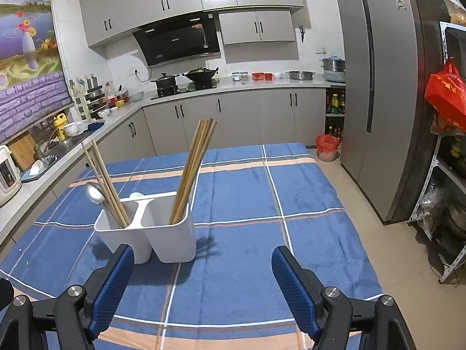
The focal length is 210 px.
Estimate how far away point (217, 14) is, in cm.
172.3
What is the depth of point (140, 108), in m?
2.084
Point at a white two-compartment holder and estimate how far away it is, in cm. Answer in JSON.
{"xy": [149, 231], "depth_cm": 29.5}
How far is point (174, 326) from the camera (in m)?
0.252
